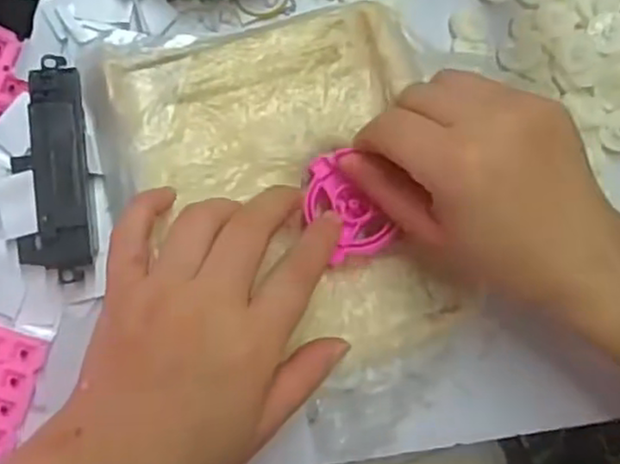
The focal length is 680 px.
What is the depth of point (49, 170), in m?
0.316
